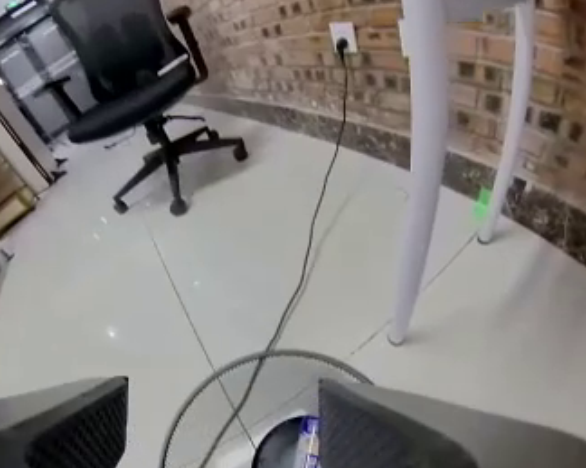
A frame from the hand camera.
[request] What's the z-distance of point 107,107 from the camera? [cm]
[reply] Point 107,107 sits about 80.9 cm away.
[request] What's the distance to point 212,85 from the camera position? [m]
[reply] It's roughly 1.663 m from the lens.
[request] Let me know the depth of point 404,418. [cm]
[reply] It's about 7.2 cm away.
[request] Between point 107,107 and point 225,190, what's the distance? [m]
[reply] Estimated: 0.566 m.
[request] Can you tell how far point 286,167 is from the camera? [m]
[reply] Depth: 1.067 m.
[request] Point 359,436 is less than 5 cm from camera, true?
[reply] No.
